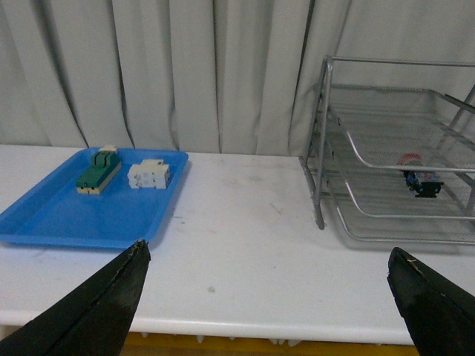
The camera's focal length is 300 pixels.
Find the button in the camera frame (x right, y down, z forward) and report its coordinates in cm. Answer: [31.6, -0.4, 50.5]
What is the 3D position of the white blocky component relative to the camera, given as x, y, z in cm with axes x right, y down, z forward? Answer: [-17.1, -1.4, 58.2]
